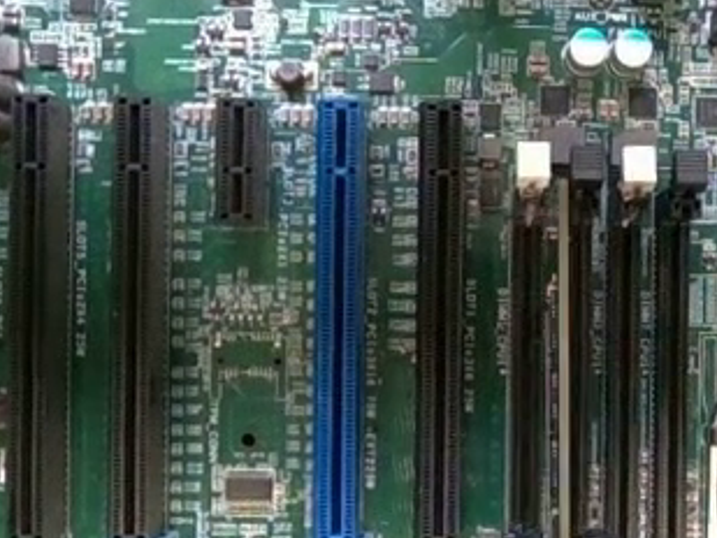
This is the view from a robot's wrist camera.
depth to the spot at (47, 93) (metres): 0.192
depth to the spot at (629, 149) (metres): 0.172
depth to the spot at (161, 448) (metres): 0.194
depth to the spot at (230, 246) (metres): 0.197
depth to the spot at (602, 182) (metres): 0.173
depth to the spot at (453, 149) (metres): 0.189
